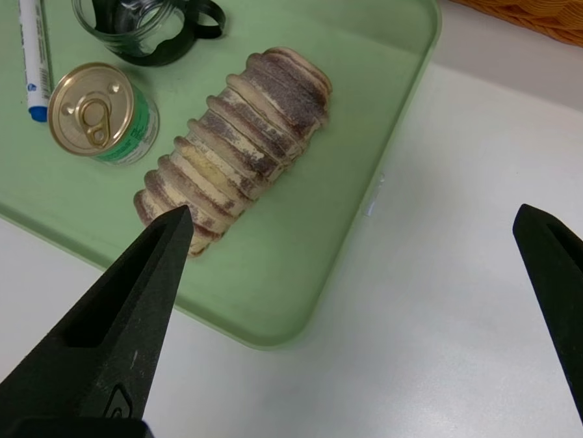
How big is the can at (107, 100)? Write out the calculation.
True span ≈ 6.4 cm
Edges: (91, 158), (117, 68)
Span in pixels = √((117 - 91)² + (158 - 68)²) = 94 px
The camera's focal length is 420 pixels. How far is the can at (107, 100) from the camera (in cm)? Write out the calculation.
Distance = focal length × true span / span in pixels = 420 × 6.4 / 94 = 28.6 cm
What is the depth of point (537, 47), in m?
0.280
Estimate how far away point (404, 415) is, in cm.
26.5
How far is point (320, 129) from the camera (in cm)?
29.5
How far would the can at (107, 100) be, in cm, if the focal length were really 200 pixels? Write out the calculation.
Distance = focal length × true span / span in pixels = 200 × 6.4 / 94 = 13.6 cm
